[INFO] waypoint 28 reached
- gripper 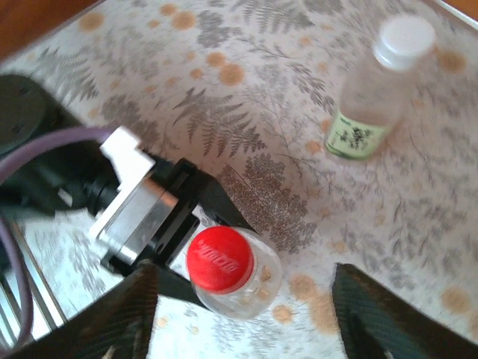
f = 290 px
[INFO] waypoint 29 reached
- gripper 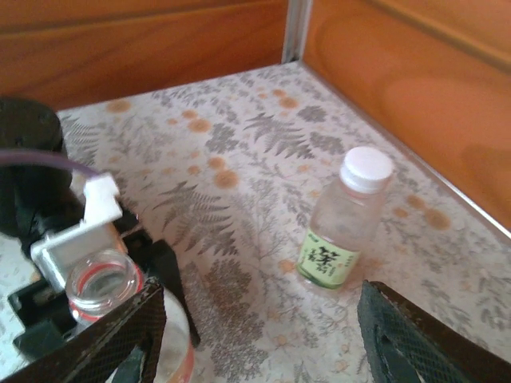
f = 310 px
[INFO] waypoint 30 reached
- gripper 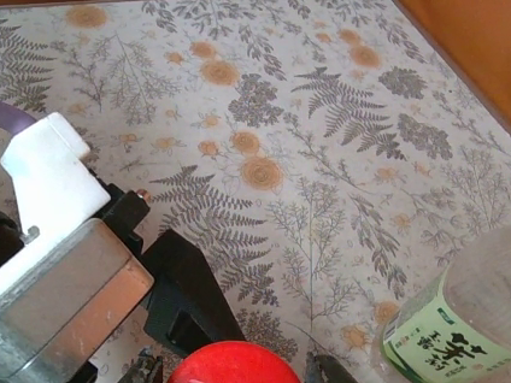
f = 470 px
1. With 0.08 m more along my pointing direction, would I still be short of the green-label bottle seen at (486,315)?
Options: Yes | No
Yes
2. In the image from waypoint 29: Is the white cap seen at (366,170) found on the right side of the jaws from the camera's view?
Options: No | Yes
Yes
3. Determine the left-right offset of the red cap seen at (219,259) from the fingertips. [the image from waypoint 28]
0.011 m to the left
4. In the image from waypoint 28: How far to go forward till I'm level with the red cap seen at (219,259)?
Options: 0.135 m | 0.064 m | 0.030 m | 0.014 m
0.030 m
